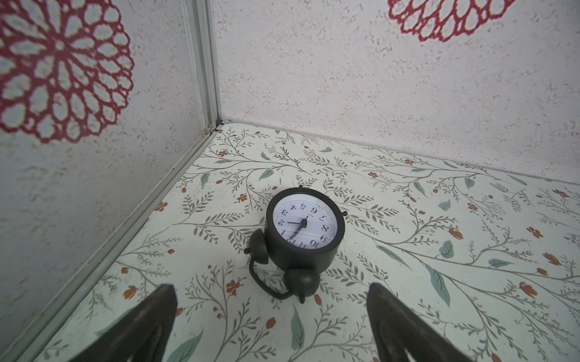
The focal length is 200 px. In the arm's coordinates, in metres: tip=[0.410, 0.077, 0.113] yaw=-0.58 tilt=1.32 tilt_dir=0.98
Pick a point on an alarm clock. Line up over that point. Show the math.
Alarm clock: pixel (303, 225)
Going straight down, the gripper lands at: (271, 348)
Offset right in the image ≈ 0.028 m
Offset up in the image ≈ 0.079 m
Image right, in the arm's axes = (cos(yaw), sin(yaw)) = (cos(-0.58), sin(-0.58)) = (0.836, -0.548)
Image up, in the arm's axes = (-sin(yaw), cos(yaw)) = (0.548, 0.836)
Move = offset right × image right + offset up × image up = 0.028 × (0.836, -0.548) + 0.079 × (0.548, 0.836) = (0.067, 0.051) m
Target = tip + move = (0.410, 0.077) + (0.067, 0.051) = (0.477, 0.128) m
Distance to move = √(0.067² + 0.051²) = 0.084 m
Already lined up (within 0.02 m)? 0.084 ≥ 0.02, so no
